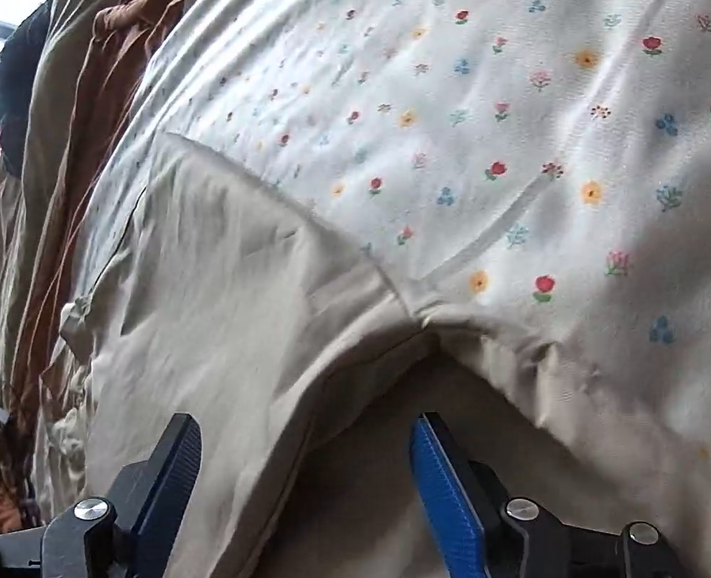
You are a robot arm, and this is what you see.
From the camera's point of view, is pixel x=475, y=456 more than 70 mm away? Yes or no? yes
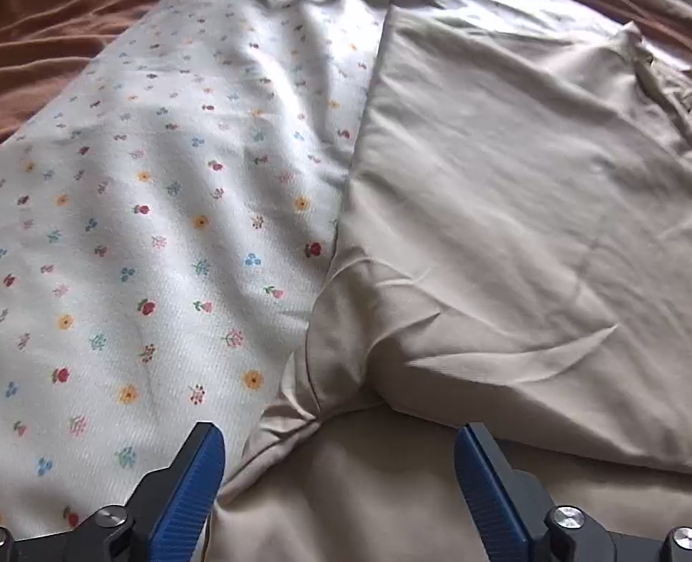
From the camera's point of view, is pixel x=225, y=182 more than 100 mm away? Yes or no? yes
